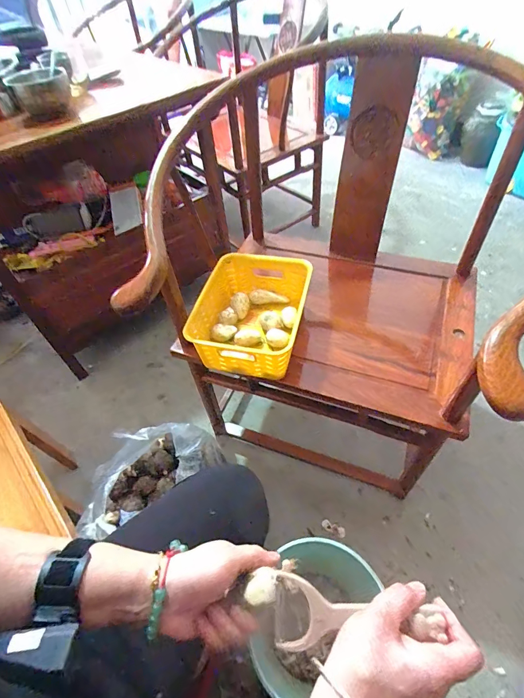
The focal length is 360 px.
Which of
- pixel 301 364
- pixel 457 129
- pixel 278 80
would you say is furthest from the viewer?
pixel 457 129

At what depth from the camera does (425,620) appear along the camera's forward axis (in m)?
0.29

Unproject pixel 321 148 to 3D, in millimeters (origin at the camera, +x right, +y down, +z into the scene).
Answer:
(226, -756, 1357)

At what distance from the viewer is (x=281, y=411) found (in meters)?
1.12

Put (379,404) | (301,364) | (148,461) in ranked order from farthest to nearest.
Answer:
(148,461) → (301,364) → (379,404)

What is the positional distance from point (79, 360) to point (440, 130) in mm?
1931

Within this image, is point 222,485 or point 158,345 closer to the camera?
point 222,485

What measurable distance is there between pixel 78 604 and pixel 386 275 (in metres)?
0.80

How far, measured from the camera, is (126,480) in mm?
760

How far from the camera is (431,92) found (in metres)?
1.65

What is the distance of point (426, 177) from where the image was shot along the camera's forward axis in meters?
1.66

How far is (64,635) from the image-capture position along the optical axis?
0.914 ft

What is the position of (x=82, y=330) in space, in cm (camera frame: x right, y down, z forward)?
(-58.7, -5.9, 118.0)

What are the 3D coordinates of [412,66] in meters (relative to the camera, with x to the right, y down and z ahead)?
(0.261, -0.490, 0.626)

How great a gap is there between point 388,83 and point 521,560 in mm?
1005

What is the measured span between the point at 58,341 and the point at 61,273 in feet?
0.84

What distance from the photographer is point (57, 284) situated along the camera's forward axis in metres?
1.06

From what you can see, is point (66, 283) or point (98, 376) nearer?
point (66, 283)

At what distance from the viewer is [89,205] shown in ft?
3.78

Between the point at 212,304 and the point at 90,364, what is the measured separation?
659 millimetres

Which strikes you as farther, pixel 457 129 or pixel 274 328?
pixel 457 129

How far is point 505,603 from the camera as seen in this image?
0.75m

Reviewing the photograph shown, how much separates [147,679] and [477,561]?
2.483 feet
